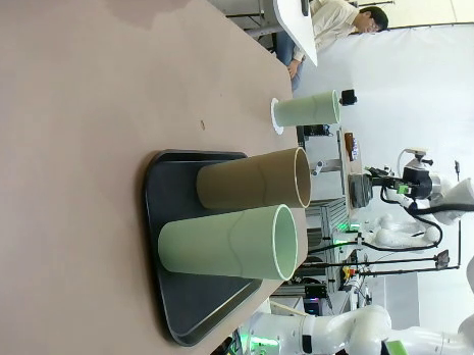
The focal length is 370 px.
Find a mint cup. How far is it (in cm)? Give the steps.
Pixel: (317, 109)
Endpoints: (304, 97), (308, 124)
Size in the image = √((308 - 304)² + (124 - 97)²) = 27 px
Actual size ≈ 7.3 cm
Depth = focal length × actual size / size in the image = 370 × 7.3 / 27 = 100.0 cm
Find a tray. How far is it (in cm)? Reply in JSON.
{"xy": [195, 301], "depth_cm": 52.3}
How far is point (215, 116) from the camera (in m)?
0.634
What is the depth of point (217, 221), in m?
0.413
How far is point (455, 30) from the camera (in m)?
3.040
